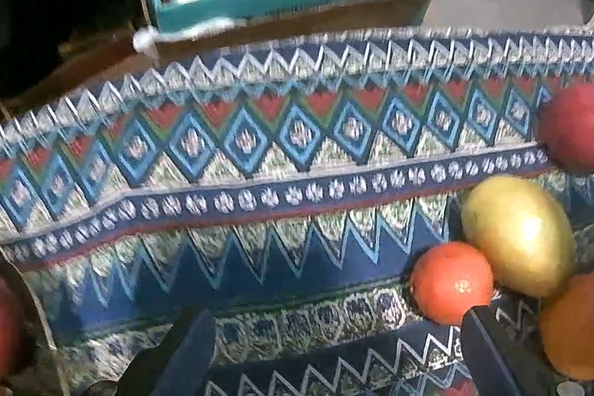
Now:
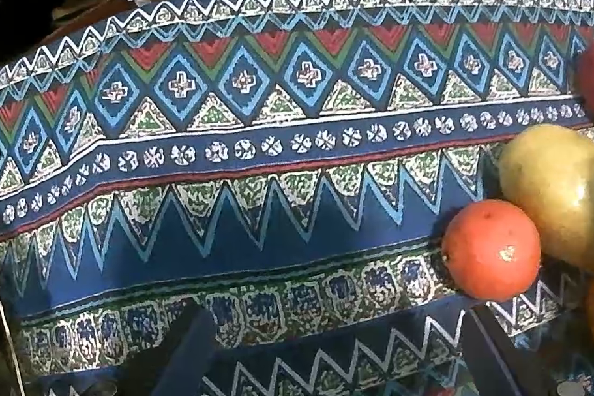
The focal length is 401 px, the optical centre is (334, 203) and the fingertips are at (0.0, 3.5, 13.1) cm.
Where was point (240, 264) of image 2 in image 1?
[245, 296]
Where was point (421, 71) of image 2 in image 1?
[397, 128]
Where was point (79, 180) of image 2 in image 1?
[107, 223]
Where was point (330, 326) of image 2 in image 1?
[318, 346]
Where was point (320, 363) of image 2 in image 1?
[309, 376]
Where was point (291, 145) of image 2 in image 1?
[285, 196]
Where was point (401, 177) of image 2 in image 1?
[378, 222]
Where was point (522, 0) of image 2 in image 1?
[492, 57]
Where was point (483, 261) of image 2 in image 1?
[446, 293]
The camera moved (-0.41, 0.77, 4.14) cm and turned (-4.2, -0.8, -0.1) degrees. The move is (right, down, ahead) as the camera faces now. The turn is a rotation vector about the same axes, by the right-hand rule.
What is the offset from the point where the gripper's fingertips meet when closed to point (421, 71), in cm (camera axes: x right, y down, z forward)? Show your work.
Same point in image 1: (397, 128)
Lens distortion: too large to triangulate
Estimated depth ≈ 23.1 cm
Right of the camera ≈ 5.3 cm
Down from the camera ≈ -8.0 cm
From the fingertips = (right, down, depth) - fingertips = (5.3, -8.0, 23.1) - (0.0, 3.5, 13.1) = (5.3, -11.5, 10.0) cm
Between the fingers? no
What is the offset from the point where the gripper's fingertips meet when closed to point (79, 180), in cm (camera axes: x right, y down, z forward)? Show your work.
Same point in image 1: (107, 223)
Lens distortion: too large to triangulate
Estimated depth ≈ 17.0 cm
Right of the camera ≈ -12.7 cm
Down from the camera ≈ -1.1 cm
From the fingertips = (right, down, depth) - fingertips = (-12.7, -1.1, 17.0) - (0.0, 3.5, 13.1) = (-12.7, -4.6, 3.9) cm
Between the fingers? no
